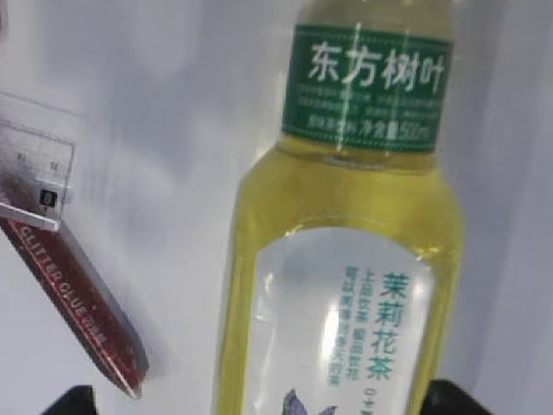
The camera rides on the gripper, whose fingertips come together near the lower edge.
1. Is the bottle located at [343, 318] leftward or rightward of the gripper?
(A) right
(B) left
A
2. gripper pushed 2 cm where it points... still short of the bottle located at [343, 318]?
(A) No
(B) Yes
B
